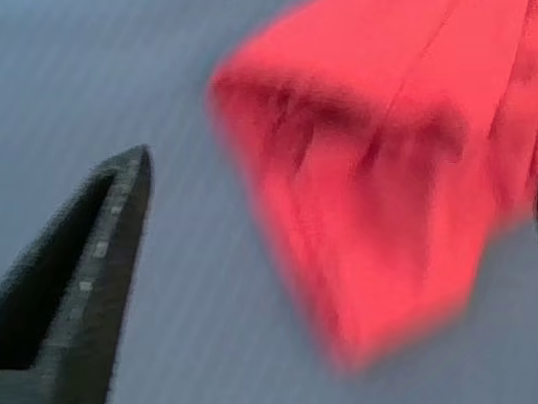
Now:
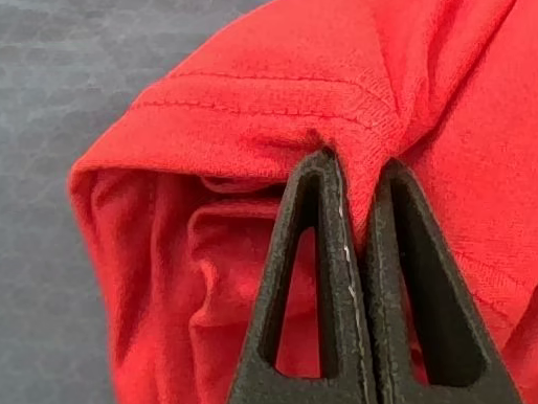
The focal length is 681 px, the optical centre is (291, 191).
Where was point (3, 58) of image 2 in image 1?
[149, 31]
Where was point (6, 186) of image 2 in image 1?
[168, 108]
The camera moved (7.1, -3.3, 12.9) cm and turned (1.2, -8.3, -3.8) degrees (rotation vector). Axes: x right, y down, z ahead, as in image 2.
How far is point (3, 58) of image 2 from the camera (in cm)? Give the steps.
In image 1: (149, 31)
Lens distortion: small
With the camera's turn undone = (149, 31) rotated by (-1.2, 8.3, 3.8) degrees = (260, 43)
Parallax in x = 260 - 3 = 257 px
Pixels from centre = 260 - 291 = -31 px
Depth = (focal length · move right - pixels from centre · move ahead) / parallax = (681 · 7.1 - (-31) · 12.9) / 257 = (4835.1 - (-399.9)) / 257 = 5235 / 257 = 20.4 cm
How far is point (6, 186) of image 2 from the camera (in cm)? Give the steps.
In image 1: (168, 108)
Lens distortion: small
With the camera's turn undone = (168, 108) rotated by (-1.2, 8.3, 3.8) degrees = (273, 119)
Parallax in x = 273 - 6 = 267 px
Pixels from centre = 273 - 291 = -18 px
Depth = (focal length · move right - pixels from centre · move ahead) / parallax = (681 · 7.1 - (-18) · 12.9) / 267 = (4835.1 - (-232.2)) / 267 = 5067.3 / 267 = 19.0 cm
